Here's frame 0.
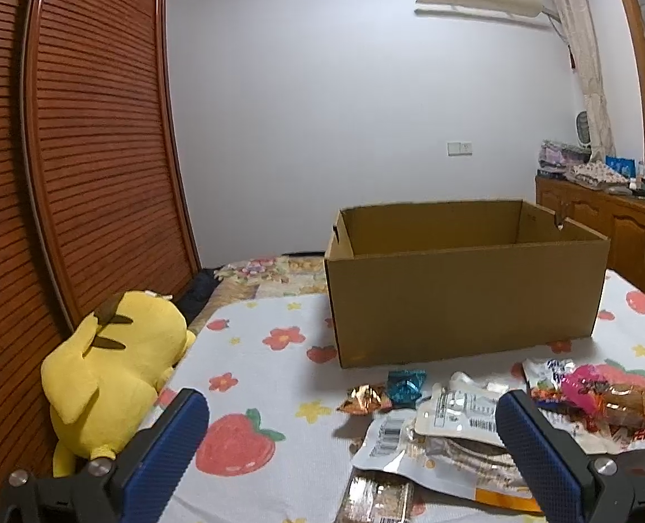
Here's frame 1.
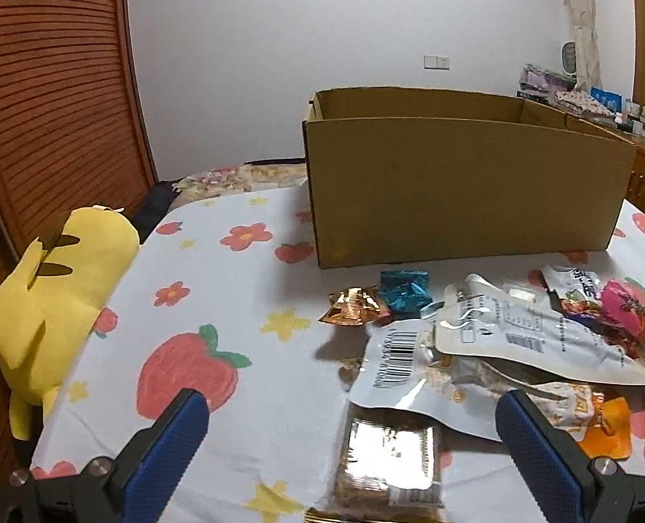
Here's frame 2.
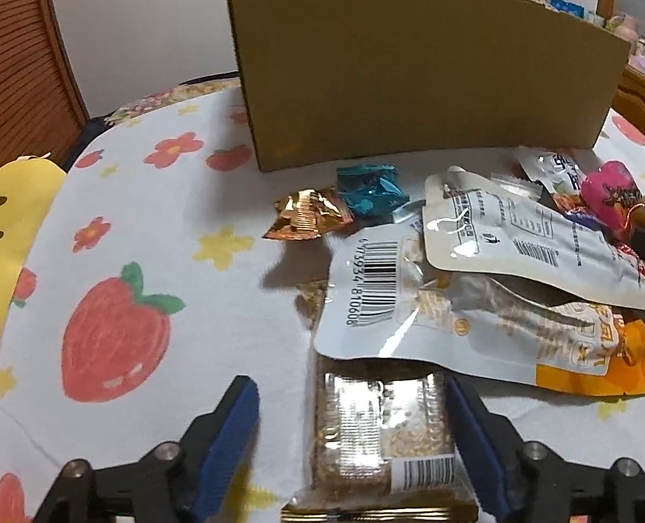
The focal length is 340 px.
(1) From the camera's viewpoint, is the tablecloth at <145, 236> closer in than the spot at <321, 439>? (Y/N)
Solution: N
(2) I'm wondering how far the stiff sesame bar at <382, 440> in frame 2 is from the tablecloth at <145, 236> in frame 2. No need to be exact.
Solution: Around 0.18 m, point to point.
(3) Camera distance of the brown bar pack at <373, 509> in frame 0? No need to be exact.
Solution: Roughly 0.16 m.
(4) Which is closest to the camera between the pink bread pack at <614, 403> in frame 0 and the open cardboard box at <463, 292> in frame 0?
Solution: Looks like the pink bread pack.
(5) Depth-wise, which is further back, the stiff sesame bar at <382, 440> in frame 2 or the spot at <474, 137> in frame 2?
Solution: My answer is the spot at <474, 137> in frame 2.
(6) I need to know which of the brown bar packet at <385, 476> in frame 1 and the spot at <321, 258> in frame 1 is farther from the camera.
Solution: The spot at <321, 258> in frame 1 is deeper.
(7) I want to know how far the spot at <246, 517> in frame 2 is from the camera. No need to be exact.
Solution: Close to 0.09 m.
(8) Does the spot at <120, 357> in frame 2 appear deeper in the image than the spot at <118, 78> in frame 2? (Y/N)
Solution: N
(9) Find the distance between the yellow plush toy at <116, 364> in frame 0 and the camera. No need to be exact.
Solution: Around 0.55 m.
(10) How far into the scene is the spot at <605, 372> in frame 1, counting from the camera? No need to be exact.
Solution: Approximately 0.14 m.
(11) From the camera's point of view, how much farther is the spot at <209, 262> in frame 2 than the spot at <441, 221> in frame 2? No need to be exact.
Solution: That's about 0.04 m.
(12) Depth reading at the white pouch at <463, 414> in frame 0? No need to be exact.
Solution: It's about 0.21 m away.
